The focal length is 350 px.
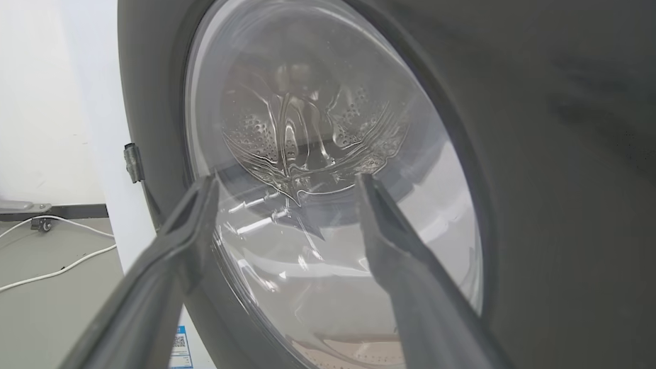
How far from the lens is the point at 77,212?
3.479 ft

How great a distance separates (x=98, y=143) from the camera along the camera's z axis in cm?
40.6

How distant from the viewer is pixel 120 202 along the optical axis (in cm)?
44.7

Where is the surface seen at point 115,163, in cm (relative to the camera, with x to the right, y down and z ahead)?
(-27.3, -2.6, 41.9)

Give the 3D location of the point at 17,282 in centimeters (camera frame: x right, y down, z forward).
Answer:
(-79.9, 25.6, 81.6)

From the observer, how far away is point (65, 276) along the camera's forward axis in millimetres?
850

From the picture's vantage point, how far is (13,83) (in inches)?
33.61

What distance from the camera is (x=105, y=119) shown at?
0.394 metres

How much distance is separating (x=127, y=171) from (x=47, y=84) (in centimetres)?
73.4

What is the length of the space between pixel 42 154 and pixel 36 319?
1.647 feet

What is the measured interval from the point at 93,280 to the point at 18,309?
164mm

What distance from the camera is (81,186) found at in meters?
1.022

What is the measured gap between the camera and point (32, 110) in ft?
2.939

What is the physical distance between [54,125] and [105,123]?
0.752 meters

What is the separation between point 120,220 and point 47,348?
18.03 inches

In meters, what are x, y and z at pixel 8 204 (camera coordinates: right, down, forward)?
(-1.007, 0.067, 0.986)

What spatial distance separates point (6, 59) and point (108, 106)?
0.786 meters

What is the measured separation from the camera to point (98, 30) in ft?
1.151
